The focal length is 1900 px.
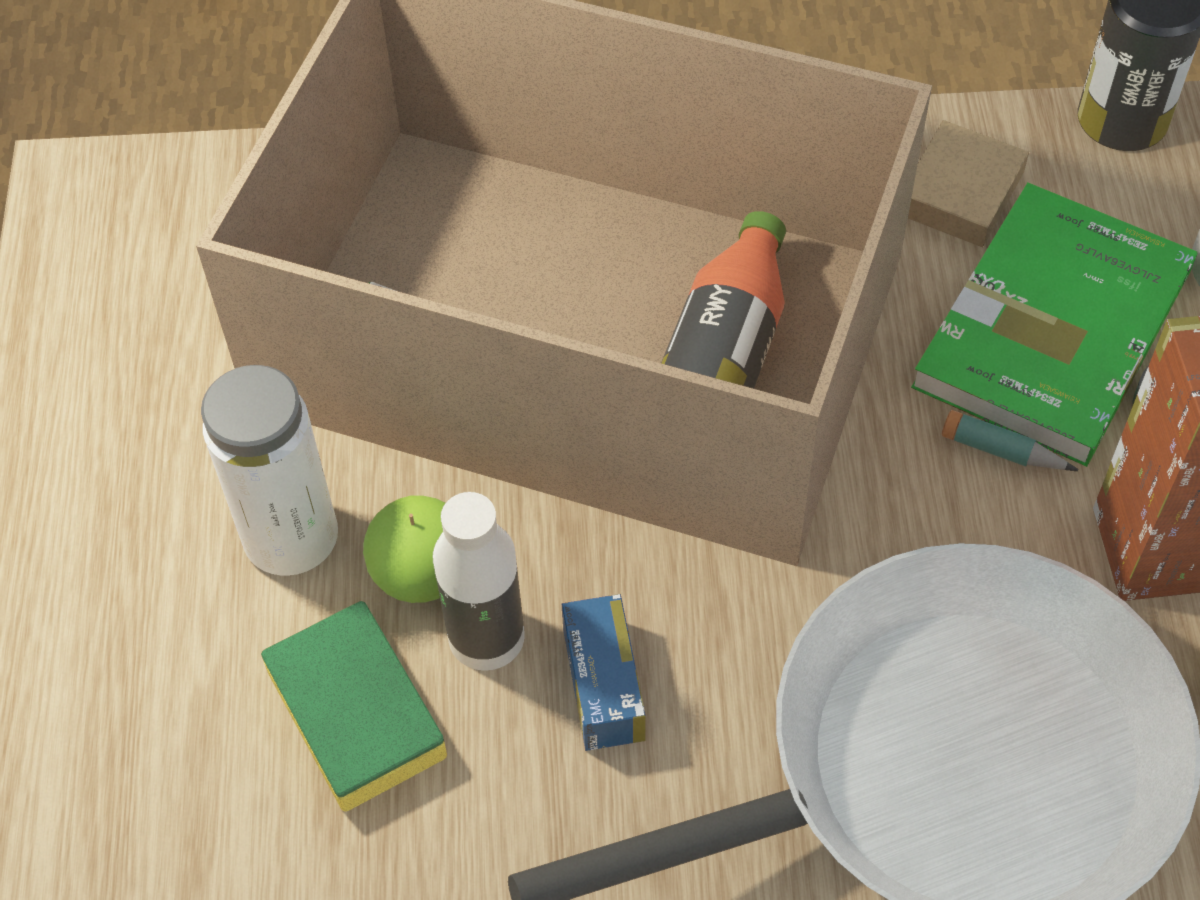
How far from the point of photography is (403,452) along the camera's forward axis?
1244mm

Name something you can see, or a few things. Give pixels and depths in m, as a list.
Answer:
- box (603, 672): 1.115 m
- book (1055, 322): 1.263 m

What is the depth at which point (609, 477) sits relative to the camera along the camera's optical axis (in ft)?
3.87

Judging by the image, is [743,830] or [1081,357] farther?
[1081,357]

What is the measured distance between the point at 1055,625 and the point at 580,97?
1.545 ft

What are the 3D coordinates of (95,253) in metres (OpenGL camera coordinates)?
(-0.355, 0.138, -1.338)

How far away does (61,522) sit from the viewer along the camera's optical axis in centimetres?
122.0

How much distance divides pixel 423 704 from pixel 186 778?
0.485 ft

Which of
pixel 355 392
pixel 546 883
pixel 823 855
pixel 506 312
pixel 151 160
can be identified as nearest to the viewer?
pixel 546 883

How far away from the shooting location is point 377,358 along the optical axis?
1.16 metres

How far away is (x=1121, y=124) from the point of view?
1345mm

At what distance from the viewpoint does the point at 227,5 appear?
2617 millimetres

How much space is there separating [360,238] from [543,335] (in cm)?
30.0

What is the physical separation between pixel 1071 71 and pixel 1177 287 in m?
1.33

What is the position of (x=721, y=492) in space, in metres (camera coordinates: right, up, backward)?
(0.073, -0.026, -1.150)

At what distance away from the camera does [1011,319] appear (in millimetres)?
1265

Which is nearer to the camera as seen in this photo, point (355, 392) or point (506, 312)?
point (355, 392)

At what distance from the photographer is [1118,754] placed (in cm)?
111.7
